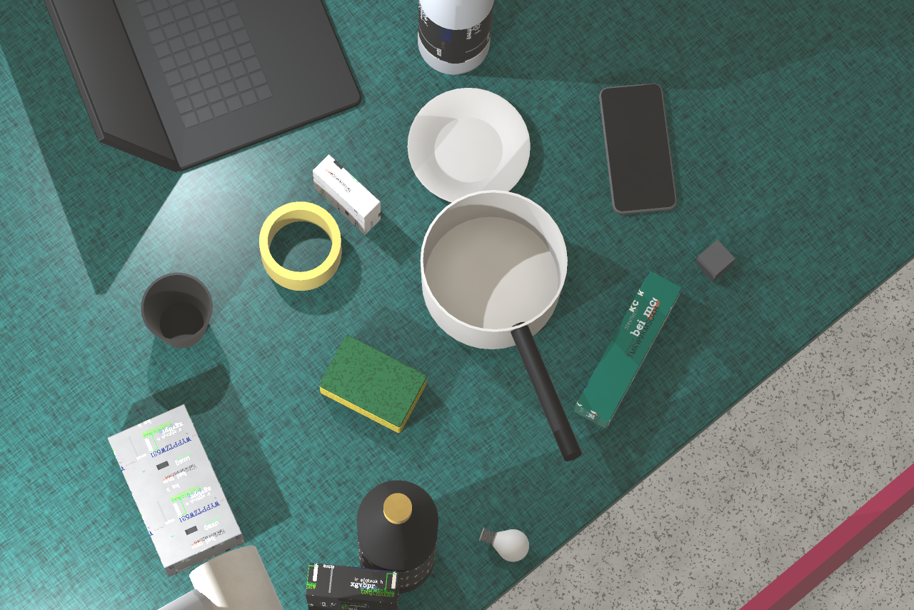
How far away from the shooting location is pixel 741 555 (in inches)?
150.50

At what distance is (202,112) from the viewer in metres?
3.282

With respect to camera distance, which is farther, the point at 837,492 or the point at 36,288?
the point at 837,492

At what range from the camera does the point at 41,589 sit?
10.321 ft

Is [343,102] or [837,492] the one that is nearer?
[343,102]

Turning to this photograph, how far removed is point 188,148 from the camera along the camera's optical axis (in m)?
3.272

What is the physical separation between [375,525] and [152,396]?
16.69 inches

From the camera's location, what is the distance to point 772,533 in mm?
3831

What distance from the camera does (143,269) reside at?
324.5 centimetres

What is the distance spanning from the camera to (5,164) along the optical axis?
327.4cm

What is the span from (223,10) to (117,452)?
22.44 inches

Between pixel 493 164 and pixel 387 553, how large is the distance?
22.72 inches

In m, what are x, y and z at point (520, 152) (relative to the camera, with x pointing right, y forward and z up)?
(0.076, 3.277, 0.183)

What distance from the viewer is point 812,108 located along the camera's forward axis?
331.5 cm

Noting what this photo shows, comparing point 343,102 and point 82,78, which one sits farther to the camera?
point 343,102

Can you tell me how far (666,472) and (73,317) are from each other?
99.7 cm

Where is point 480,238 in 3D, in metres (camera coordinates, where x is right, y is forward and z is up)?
(0.028, 3.260, 0.080)
